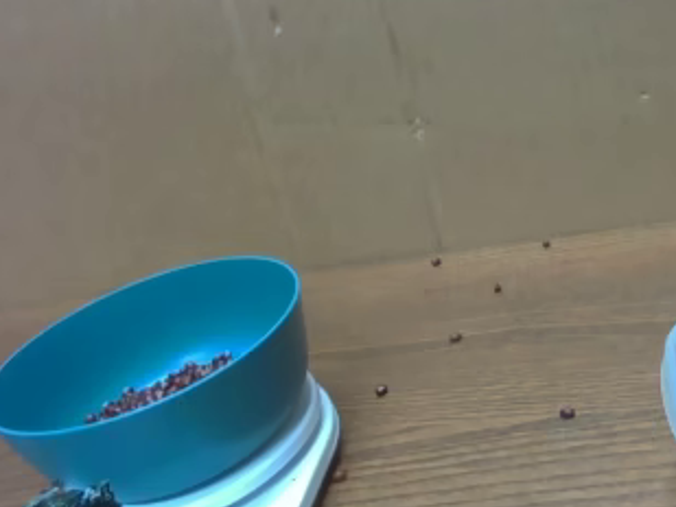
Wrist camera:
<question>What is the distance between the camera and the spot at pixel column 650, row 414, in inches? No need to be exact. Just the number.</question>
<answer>14</answer>
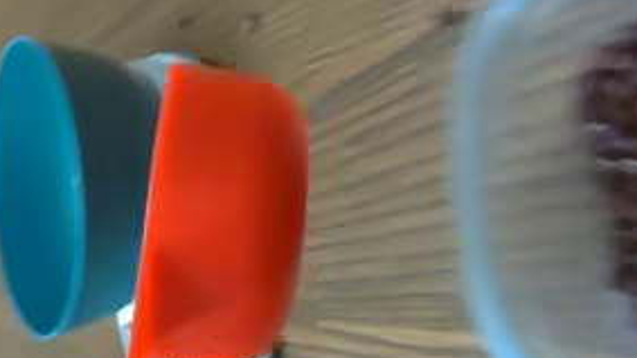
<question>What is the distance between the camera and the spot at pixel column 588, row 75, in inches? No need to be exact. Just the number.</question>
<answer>8</answer>
